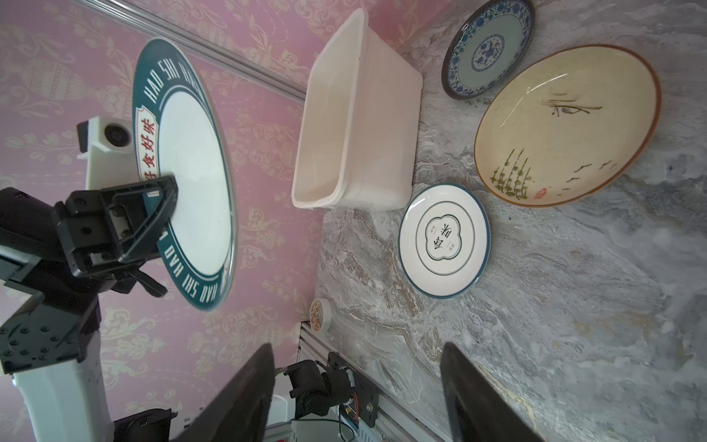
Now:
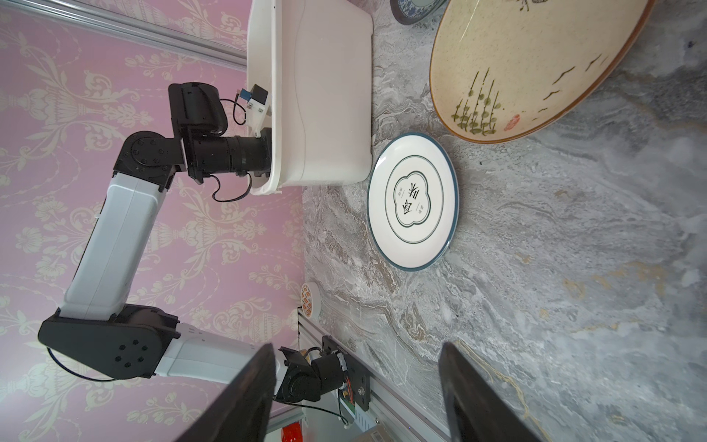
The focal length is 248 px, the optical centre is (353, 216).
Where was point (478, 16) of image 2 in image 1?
[518, 109]
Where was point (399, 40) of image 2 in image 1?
[444, 107]
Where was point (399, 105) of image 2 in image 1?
[439, 158]
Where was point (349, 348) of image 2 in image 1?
[358, 365]
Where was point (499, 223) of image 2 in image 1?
[522, 268]
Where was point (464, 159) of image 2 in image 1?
[495, 213]
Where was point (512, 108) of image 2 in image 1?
[541, 183]
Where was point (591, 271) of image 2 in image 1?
[595, 315]
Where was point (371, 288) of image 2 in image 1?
[391, 310]
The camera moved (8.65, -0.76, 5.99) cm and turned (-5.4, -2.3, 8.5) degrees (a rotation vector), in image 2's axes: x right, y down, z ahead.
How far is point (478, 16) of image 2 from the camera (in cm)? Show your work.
In image 1: (518, 109)
Lens distortion: small, but non-square pixels can throw off triangulation
Depth ≈ 26.3 cm
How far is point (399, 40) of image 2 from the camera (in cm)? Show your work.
In image 1: (444, 107)
Lens distortion: small, but non-square pixels can throw off triangulation
Depth ≈ 38.4 cm
